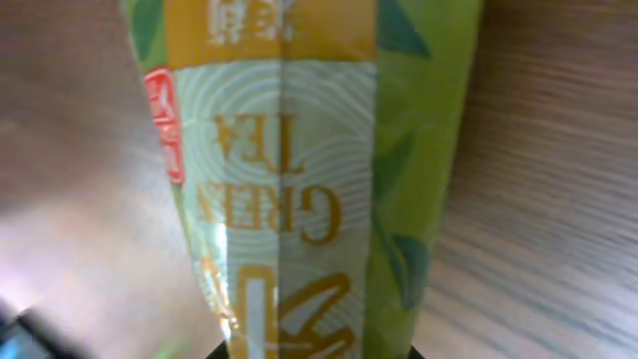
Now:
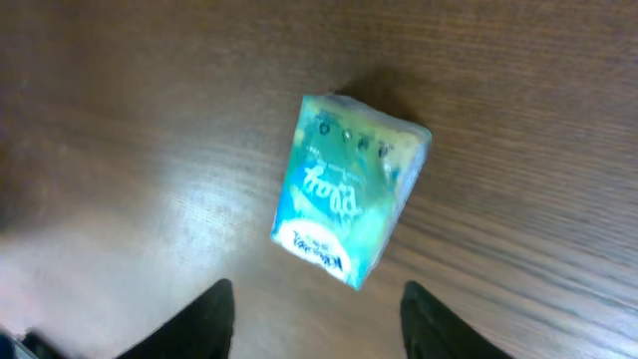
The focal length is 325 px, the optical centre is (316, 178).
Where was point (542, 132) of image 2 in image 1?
out of view
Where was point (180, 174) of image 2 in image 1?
[147, 171]
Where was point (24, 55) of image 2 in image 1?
out of view
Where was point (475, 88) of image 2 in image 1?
out of view
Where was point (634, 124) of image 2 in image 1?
out of view
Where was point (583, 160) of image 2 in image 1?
out of view
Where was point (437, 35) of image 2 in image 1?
out of view
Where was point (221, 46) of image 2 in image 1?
out of view
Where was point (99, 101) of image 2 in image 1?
[29, 62]
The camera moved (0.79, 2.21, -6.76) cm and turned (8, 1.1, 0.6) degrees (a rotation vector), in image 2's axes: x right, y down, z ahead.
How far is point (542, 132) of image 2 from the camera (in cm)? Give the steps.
Same point in image 1: out of view, so can't triangulate
Estimated depth ≈ 12.0 cm
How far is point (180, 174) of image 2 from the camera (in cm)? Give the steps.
Same point in image 1: (147, 171)
Lens distortion: small
With the camera's turn undone = (147, 171) rotated by (-8, -1.1, -0.6) degrees = (138, 219)
Parallax in y = 219 − 174 = 45 px
Pixels from centre = 219 − 178 = 41 px
Depth = (focal length × move down − pixels from centre × move ahead) / parallax = (325 × 2.21 − 41 × (-6.76)) / 45 = (718.25 − (-277.16)) / 45 = 995.41 / 45 = 22.1 cm
